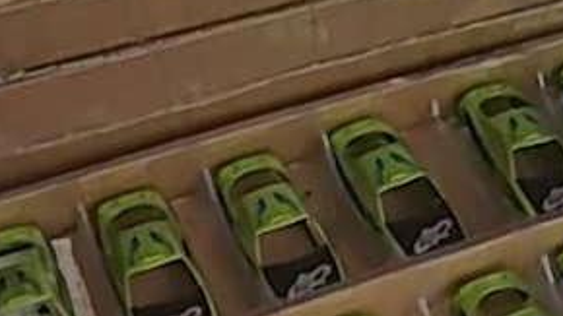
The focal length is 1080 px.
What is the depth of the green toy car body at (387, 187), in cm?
69.4
